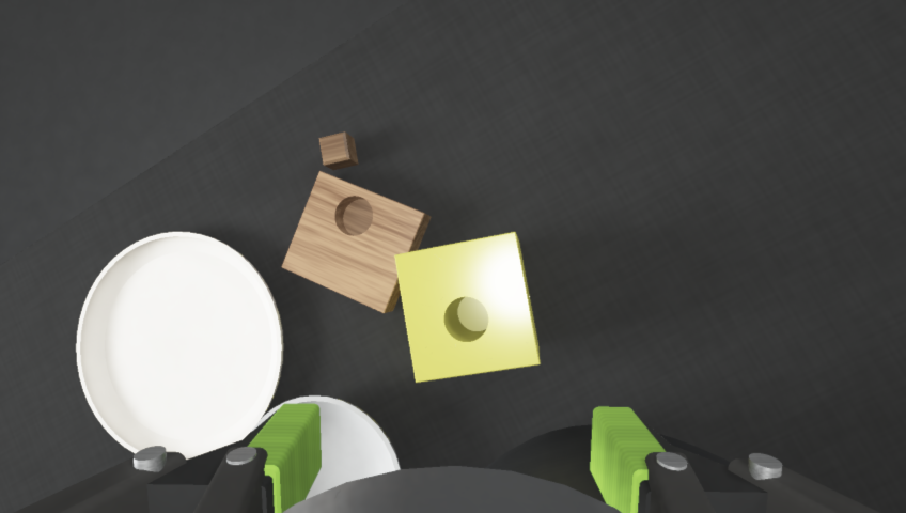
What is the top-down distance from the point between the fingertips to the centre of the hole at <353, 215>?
11.6 cm
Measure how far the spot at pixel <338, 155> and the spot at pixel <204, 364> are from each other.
17.0 cm
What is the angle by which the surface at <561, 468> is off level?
87°
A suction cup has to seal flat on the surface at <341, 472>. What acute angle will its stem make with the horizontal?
90°
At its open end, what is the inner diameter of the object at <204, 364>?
14.8 cm
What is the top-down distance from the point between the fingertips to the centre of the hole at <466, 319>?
2.1 cm
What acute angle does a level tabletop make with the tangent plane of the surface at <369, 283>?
0°
